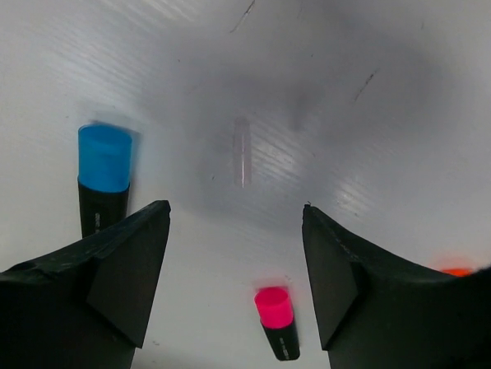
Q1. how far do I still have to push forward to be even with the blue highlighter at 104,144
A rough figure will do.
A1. Approximately 3 centimeters.

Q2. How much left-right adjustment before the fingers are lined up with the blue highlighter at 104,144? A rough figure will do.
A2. It comes to 6 centimeters to the left.

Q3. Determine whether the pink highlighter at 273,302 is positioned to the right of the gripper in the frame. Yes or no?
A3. yes

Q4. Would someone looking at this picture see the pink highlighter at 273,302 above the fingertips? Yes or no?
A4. No.

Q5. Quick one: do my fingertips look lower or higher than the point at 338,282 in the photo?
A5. The fingertips are higher in the photo.

